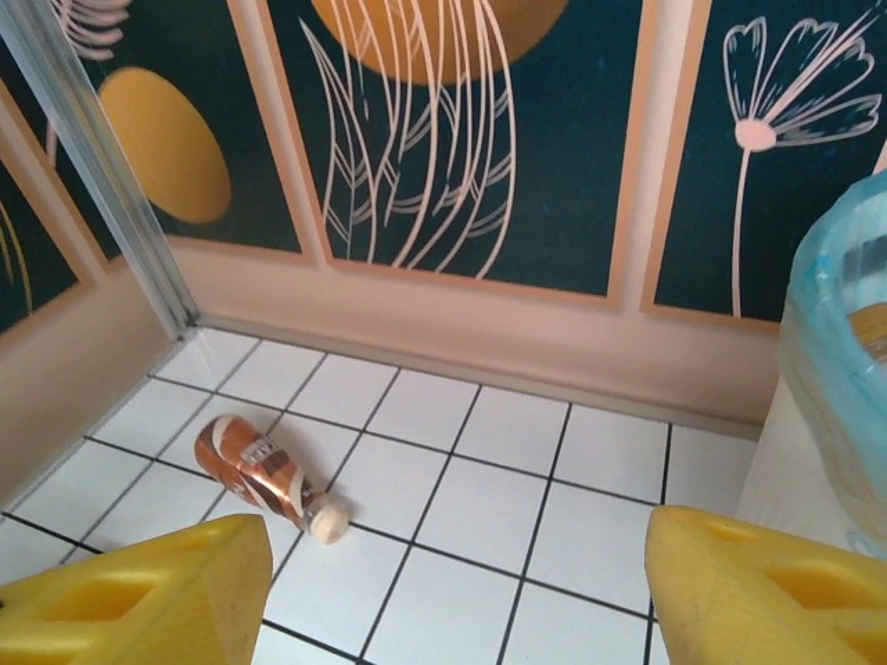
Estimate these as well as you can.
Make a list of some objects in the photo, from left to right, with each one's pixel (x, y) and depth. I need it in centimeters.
- brown plastic bottle: [240, 457]; 49.6 cm
- white trash bin: [818, 473]; 24.3 cm

